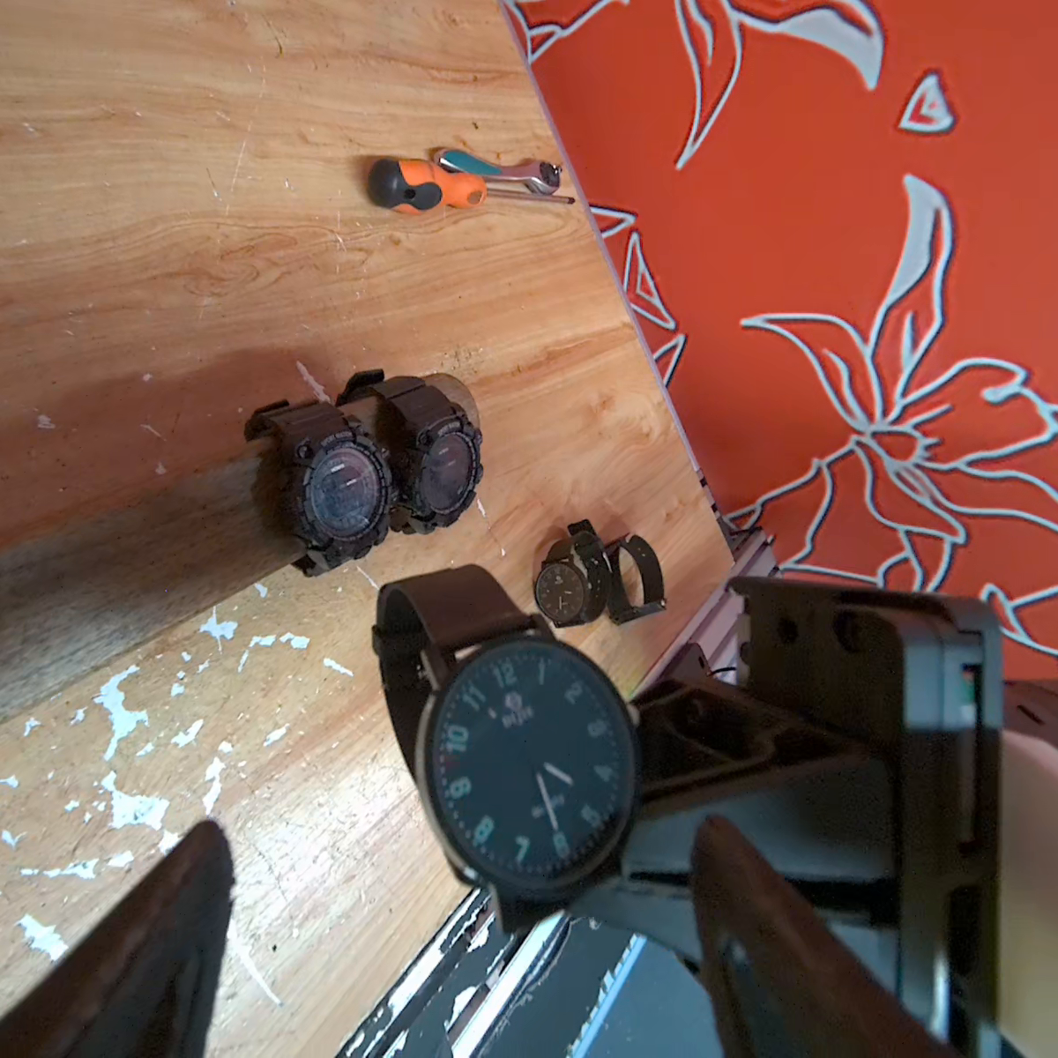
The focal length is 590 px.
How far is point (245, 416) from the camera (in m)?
0.329
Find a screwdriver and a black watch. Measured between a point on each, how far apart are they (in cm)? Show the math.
Screwdriver: pixel (413, 185), depth ~ 41.1 cm
Black watch: pixel (431, 438), depth ~ 26.8 cm
Gap in the image plane ~ 18.2 cm
Depth gap = 41.1 - 26.8 = 14.3 cm
Total distance = sqrt(gap in the image plane**2 + depth gap**2) = sqrt(18.2**2 + 14.3**2) = 23.1 cm
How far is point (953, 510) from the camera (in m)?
0.565
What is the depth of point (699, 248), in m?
0.628
